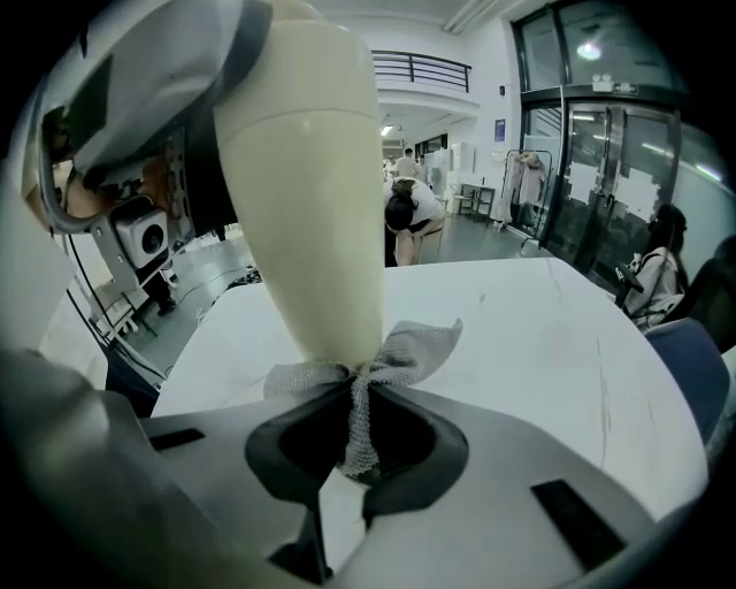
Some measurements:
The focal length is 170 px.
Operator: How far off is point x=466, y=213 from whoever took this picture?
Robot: 339.3 cm
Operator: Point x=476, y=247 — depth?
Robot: 213.7 cm
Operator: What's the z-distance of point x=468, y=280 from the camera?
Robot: 22.7 cm
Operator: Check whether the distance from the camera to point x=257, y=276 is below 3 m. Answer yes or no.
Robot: yes
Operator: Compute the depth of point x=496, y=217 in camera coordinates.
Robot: 265.9 cm
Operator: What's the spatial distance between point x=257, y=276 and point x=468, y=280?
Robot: 184.4 cm
